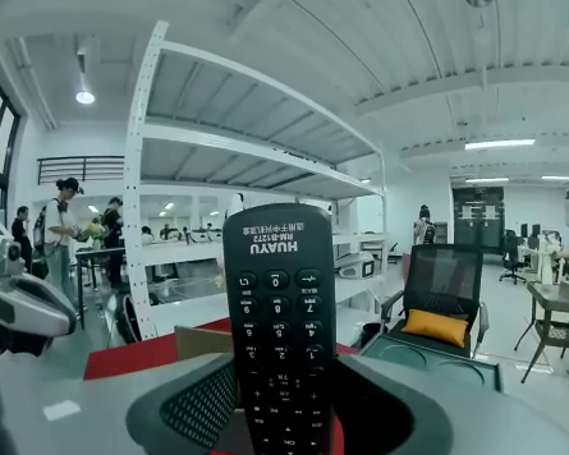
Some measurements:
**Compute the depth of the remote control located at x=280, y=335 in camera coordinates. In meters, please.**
0.080 metres

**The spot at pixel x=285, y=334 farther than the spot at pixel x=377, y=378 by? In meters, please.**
0.024 metres

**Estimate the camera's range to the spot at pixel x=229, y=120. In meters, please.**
1.278 metres

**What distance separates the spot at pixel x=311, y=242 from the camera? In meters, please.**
0.086 metres

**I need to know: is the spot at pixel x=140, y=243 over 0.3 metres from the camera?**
yep

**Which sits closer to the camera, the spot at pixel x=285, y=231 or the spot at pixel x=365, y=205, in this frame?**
the spot at pixel x=285, y=231

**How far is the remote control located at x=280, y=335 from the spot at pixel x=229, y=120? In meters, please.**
1.487 metres

